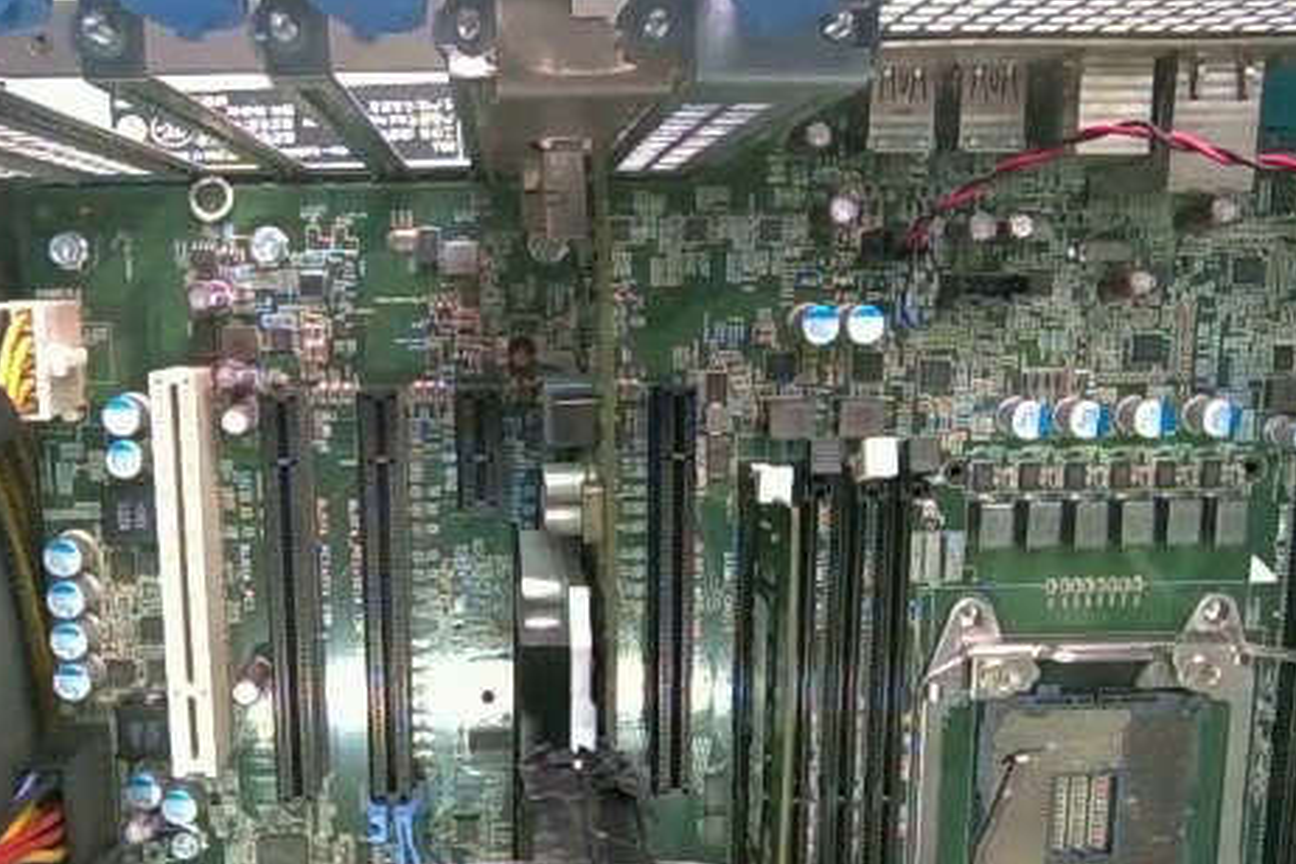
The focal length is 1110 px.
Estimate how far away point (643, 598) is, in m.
0.240
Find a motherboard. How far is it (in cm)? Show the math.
Pixel: (927, 495)
Edge pixels: (49, 526), (1288, 577)
Span in the image = sqrt((1288 - 49)**2 + (577 - 526)**2) = 1240 px
Physical span ~ 27.2 cm
Distance = focal length * physical span / span in the image = 1110 * 27.2 / 1240 = 24.3 cm
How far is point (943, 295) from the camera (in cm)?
23.3
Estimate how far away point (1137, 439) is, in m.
0.238
